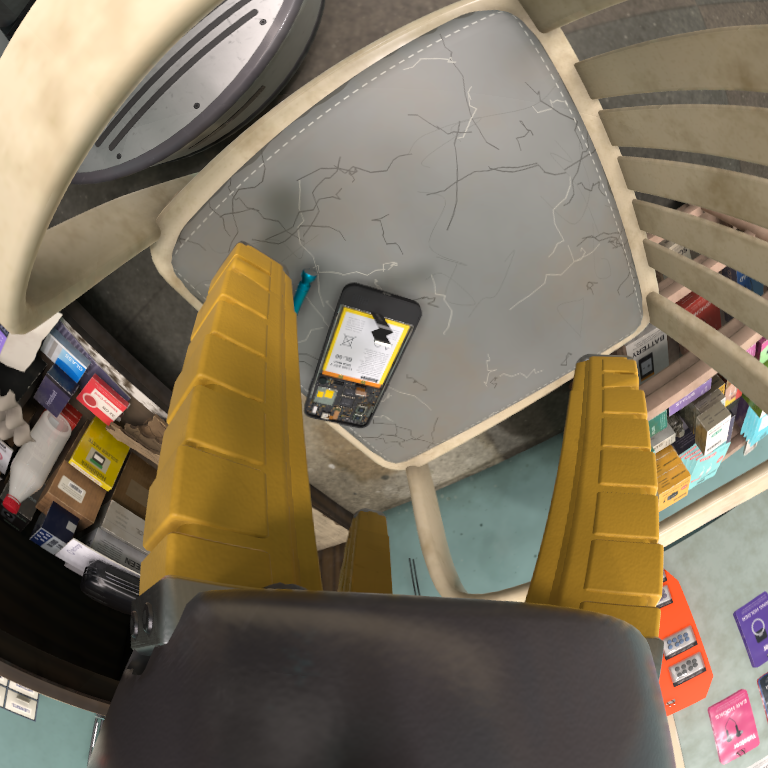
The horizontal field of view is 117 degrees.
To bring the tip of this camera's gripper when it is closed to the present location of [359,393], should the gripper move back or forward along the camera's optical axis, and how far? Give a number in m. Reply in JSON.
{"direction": "forward", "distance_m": 0.248}

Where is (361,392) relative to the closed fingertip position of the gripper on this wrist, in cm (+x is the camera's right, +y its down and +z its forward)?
(-3.3, 0.2, 25.0)

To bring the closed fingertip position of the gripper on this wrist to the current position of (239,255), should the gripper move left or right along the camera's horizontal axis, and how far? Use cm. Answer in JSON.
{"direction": "left", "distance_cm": 4.9}

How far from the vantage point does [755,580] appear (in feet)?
1.593

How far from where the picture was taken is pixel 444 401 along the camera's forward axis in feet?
1.381

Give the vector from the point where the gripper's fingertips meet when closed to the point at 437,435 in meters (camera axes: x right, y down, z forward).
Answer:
(0.056, 0.056, 0.321)

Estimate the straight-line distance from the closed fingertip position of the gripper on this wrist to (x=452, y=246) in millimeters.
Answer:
218

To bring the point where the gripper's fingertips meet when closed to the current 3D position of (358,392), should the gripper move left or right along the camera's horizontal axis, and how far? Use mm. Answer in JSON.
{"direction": "left", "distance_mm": 36}

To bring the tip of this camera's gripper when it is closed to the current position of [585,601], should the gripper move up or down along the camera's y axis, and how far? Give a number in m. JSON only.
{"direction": "down", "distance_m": 0.030}

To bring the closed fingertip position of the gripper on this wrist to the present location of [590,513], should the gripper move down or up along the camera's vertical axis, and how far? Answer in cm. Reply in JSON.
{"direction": "down", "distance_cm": 1.9}

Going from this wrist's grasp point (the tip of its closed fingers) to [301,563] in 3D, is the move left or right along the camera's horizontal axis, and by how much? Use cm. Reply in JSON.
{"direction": "left", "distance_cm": 2.3}

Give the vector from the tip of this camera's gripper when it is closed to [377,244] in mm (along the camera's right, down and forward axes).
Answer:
(-16, -124, 167)

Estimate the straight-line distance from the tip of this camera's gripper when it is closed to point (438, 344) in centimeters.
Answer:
24.5

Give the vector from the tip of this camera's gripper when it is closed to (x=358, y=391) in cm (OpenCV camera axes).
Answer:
(-3.6, 0.1, 24.9)

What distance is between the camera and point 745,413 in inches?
20.76

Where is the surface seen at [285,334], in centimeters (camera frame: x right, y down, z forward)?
(-2.4, -1.2, 8.8)

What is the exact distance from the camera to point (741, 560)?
1.776ft
